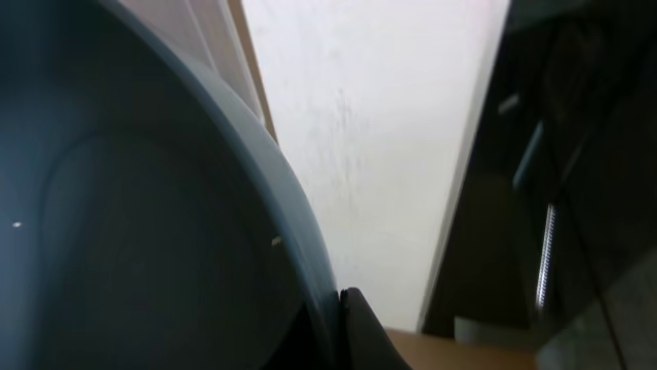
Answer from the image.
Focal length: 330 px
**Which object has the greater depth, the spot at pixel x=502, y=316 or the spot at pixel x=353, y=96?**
The spot at pixel x=502, y=316

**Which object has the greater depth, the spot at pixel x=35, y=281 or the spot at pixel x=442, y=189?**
The spot at pixel x=442, y=189

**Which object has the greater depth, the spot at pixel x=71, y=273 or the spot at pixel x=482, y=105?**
The spot at pixel x=482, y=105

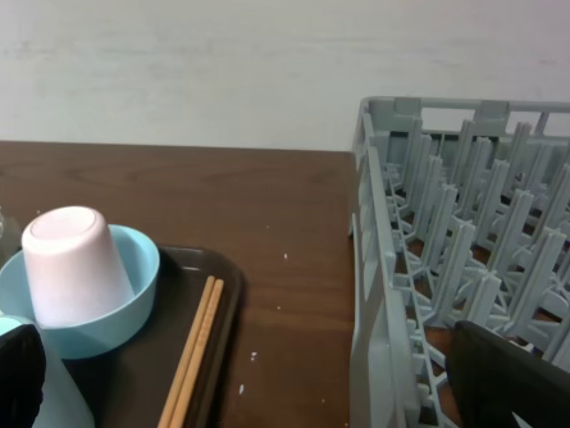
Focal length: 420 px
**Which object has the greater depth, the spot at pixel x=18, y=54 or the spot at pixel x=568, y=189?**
The spot at pixel x=18, y=54

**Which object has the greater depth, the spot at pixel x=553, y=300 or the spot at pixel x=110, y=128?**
The spot at pixel x=110, y=128

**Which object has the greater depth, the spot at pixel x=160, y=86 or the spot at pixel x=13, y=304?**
The spot at pixel x=160, y=86

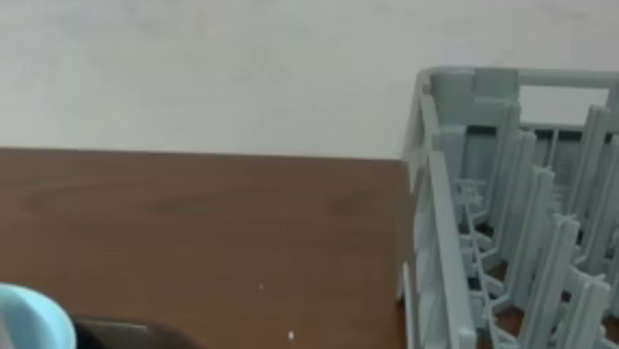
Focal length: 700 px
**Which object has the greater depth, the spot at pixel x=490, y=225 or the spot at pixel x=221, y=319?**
The spot at pixel x=490, y=225

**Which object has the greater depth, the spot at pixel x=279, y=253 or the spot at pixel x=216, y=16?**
The spot at pixel x=216, y=16

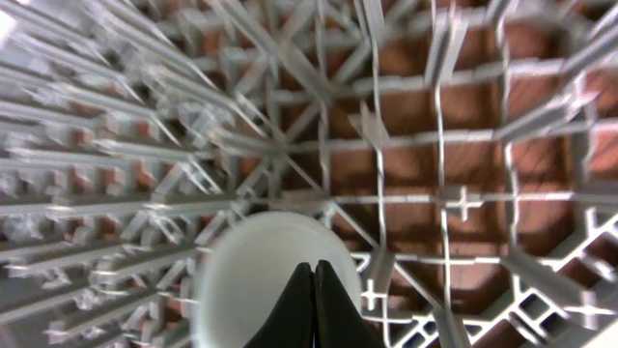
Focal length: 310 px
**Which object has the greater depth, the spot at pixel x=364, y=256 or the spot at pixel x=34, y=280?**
The spot at pixel x=34, y=280

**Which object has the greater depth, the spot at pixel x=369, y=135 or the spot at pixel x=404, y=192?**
The spot at pixel x=404, y=192

